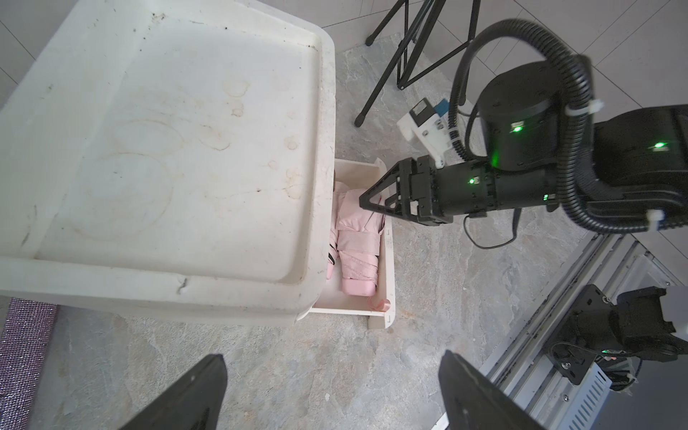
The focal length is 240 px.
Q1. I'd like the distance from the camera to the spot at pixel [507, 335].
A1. Approx. 44.1 cm.

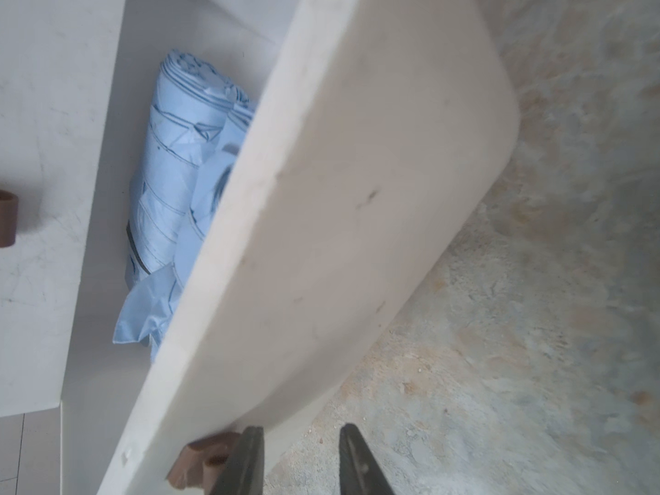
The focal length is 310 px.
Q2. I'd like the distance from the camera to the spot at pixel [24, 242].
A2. Approx. 11.5 cm.

